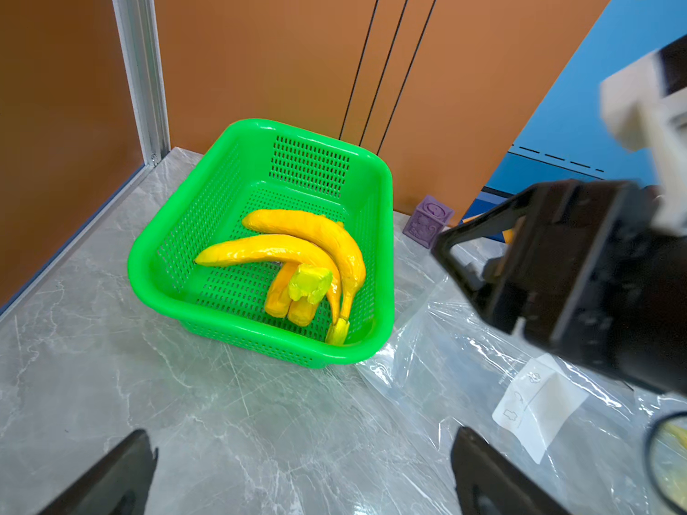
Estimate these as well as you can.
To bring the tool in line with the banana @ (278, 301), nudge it left.
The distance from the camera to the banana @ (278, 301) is 0.338 meters.
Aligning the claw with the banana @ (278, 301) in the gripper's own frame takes 0.029 meters to the left and 0.093 meters down.
